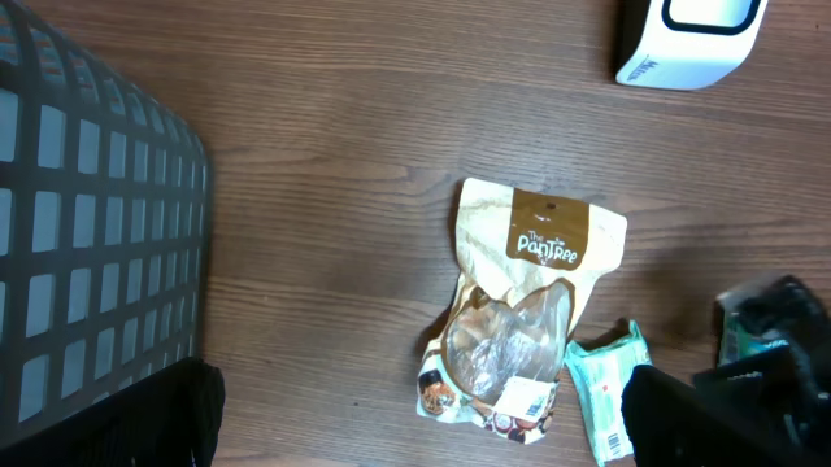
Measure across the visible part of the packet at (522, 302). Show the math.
Physical size ~ 21.2 cm
Opposite edges: (493, 430), (548, 195)
Size in pixels = sqrt((548 - 493)**2 + (430 - 195)**2) = 241 px
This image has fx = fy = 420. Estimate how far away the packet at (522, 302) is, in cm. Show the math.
Distance from the camera = focal length * physical size / size in pixels = 420 * 21.2 / 241 = 36.9 cm
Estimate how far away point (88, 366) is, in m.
0.22
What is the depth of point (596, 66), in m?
0.39
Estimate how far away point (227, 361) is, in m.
0.40
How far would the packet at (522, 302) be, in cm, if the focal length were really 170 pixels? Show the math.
Distance from the camera = focal length * physical size / size in pixels = 170 * 21.2 / 241 = 15.0 cm
